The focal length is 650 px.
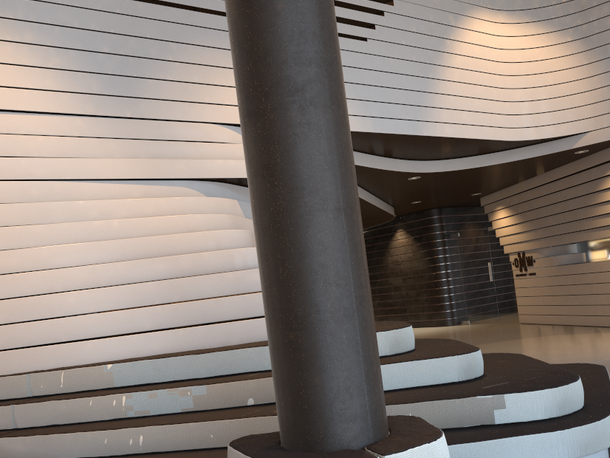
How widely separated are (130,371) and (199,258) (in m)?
1.07

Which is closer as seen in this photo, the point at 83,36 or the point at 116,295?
the point at 116,295

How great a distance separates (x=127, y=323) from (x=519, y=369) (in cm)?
269

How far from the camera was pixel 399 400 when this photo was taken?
11.8 feet

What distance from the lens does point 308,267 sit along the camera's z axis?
2084mm

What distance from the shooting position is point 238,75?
225 cm

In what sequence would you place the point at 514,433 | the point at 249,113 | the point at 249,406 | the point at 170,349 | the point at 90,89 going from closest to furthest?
the point at 249,113 < the point at 514,433 < the point at 249,406 < the point at 170,349 < the point at 90,89

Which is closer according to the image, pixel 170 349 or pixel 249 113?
pixel 249 113

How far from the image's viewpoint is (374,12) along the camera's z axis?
25.8 ft

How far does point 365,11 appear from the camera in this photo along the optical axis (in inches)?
307

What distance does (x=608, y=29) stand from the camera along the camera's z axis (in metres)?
9.08

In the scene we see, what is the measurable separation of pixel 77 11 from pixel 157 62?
0.76 meters

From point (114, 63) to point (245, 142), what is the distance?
3825mm

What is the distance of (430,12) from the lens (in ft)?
27.5

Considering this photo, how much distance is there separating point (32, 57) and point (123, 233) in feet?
5.04

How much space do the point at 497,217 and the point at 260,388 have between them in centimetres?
1058

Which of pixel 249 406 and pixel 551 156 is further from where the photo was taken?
pixel 551 156

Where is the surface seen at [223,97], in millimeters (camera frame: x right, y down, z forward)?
(-772, -1234, 6263)

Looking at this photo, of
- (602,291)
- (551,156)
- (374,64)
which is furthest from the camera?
(602,291)

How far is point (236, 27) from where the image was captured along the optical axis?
2.24 metres

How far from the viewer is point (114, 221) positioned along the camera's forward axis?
5124 mm

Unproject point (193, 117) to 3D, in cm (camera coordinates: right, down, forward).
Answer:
(-102, -100, 602)

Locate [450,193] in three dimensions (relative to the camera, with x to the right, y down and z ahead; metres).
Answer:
(2.78, -0.66, 12.69)
